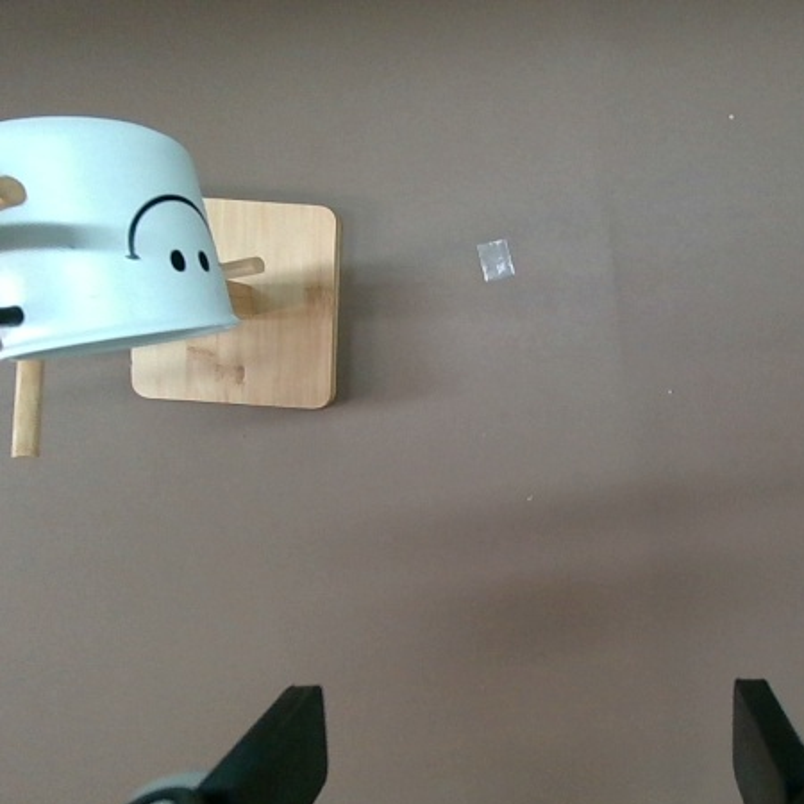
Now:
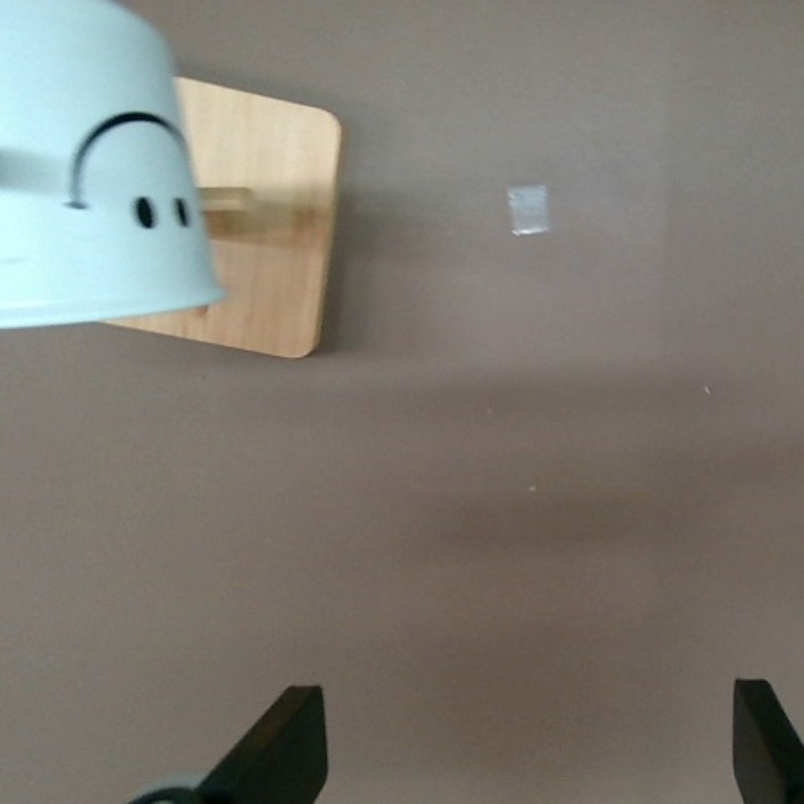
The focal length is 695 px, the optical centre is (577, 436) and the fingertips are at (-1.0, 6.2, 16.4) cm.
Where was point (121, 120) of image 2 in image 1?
[160, 200]
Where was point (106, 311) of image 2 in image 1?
[154, 327]
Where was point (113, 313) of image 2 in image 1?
[159, 330]
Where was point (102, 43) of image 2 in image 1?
[146, 152]
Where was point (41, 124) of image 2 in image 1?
[107, 205]
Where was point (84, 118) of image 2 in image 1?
[136, 201]
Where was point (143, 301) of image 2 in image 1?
[179, 320]
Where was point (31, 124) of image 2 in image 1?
[100, 206]
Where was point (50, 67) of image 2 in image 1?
[114, 170]
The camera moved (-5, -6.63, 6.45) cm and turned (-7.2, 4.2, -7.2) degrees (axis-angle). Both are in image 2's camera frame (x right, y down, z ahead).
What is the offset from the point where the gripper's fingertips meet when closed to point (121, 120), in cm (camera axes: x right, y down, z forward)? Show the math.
Match in image 1: (160, 200)
Lens distortion: small
Without the rotation = (160, 200) rotated by (7.2, -4.2, 7.2) degrees = (102, 22)
Shift in y = 22 - 120 = -98 px
Pixels from centre = 22 - 436 = -414 px
Depth = (focal length · move down - pixels from centre · move ahead) / shift = (695 · (-6.63) - (-414) · 6.45) / (-98) = (-4607.85 - (-2670.3)) / (-98) = -1937.55 / (-98) = 19.8 cm
Right of the camera ≈ -13.2 cm
Down from the camera ≈ -9.1 cm
Offset = (right, down, depth) - fingertips = (-13.2, -9.1, 19.8) - (-1.0, 6.2, 16.4) = (-12.2, -15.3, 3.4) cm
Between the fingers? no
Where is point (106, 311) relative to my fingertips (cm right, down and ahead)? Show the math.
Match in image 1: (154, 327)
Lens distortion: small
Without the rotation = (154, 327) rotated by (7.2, -4.2, 7.2) degrees = (89, 167)
Shift in y = 167 - 311 = -144 px
Pixels from centre = 167 - 436 = -269 px
Depth = (focal length · move down - pixels from centre · move ahead) / shift = (695 · (-6.63) - (-269) · 6.45) / (-144) = (-4607.85 - (-1735.05)) / (-144) = -2872.8 / (-144) = 20.0 cm
Right of the camera ≈ -13.8 cm
Down from the camera ≈ -3.6 cm
Offset = (right, down, depth) - fingertips = (-13.8, -3.6, 20.0) - (-1.0, 6.2, 16.4) = (-12.8, -9.8, 3.6) cm
Between the fingers? no
